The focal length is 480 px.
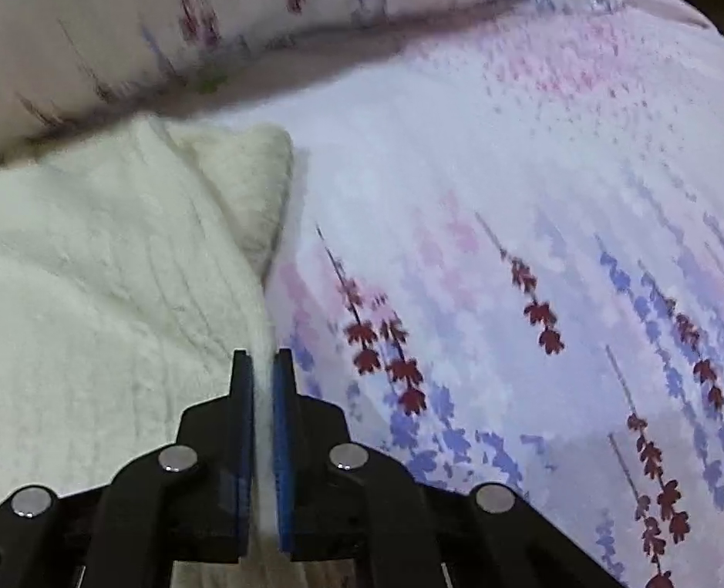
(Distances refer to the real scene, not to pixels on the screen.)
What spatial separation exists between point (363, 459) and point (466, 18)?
271mm

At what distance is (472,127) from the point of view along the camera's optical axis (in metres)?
0.202

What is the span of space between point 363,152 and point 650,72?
18.2 cm

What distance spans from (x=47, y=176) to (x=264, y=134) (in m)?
0.114

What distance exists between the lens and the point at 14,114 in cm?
19.2

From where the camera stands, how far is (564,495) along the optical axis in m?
0.120

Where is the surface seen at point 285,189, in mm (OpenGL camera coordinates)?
(-30, 42, -186)

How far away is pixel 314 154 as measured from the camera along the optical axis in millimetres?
201

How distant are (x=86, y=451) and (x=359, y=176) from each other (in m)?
0.146

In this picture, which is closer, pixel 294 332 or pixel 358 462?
pixel 358 462

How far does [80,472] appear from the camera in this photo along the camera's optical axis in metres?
0.119

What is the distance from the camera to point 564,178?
0.181 m

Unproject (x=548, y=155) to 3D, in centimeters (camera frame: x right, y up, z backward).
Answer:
(8.3, 5.7, -18.9)

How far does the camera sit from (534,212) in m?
0.174

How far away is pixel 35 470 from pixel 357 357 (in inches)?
4.42

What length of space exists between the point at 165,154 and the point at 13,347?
10.5 centimetres

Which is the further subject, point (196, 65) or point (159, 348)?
point (196, 65)

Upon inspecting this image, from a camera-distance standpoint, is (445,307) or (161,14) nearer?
(445,307)

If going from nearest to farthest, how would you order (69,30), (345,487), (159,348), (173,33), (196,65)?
(345,487), (159,348), (69,30), (173,33), (196,65)

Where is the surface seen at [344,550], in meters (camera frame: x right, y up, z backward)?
(-0.001, -0.044, -0.073)

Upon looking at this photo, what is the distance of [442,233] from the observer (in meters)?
0.172

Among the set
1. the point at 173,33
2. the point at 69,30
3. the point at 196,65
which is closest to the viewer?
the point at 69,30

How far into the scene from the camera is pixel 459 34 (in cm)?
24.7
